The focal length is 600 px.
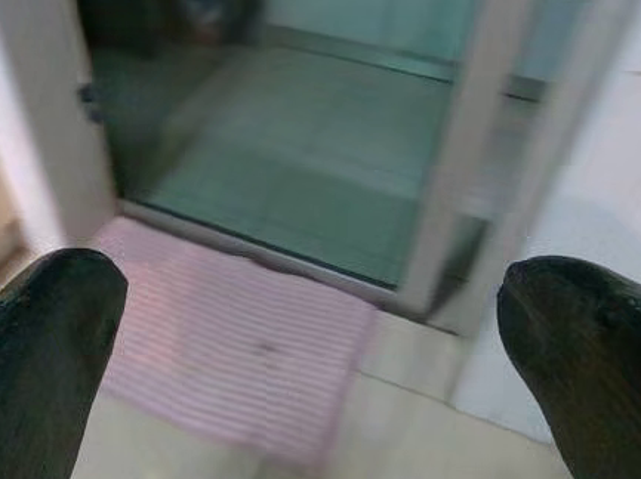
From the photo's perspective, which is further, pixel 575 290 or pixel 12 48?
pixel 12 48

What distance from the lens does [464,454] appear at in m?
0.871

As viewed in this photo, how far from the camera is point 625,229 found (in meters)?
0.612

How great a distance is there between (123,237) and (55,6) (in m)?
0.444

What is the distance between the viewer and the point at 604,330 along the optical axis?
0.260 ft

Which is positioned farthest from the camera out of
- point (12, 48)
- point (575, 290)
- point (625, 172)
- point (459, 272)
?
point (459, 272)

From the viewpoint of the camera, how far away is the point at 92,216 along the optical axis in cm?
109.0

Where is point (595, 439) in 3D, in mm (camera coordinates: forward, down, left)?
(83, 27, -36)

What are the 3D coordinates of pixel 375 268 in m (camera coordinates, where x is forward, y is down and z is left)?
(1.050, 0.049, -0.093)

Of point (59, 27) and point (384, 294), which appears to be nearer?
point (59, 27)

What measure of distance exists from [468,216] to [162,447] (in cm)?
54.8

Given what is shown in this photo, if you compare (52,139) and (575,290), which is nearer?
(575,290)

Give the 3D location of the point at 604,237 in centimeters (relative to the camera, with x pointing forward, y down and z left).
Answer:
(62.7, -0.3, -28.3)

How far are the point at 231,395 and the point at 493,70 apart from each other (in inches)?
23.01

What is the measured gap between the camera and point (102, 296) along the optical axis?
0.092m

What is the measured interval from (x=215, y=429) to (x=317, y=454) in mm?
153

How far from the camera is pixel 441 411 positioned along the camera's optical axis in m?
0.909

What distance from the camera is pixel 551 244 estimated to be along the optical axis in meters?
0.658

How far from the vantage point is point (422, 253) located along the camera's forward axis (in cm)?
92.2

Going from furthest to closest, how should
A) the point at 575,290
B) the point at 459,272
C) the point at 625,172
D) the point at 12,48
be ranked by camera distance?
the point at 459,272
the point at 12,48
the point at 625,172
the point at 575,290

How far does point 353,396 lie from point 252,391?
15.3 cm

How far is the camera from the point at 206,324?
99.1 centimetres

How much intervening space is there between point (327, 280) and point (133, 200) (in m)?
0.431
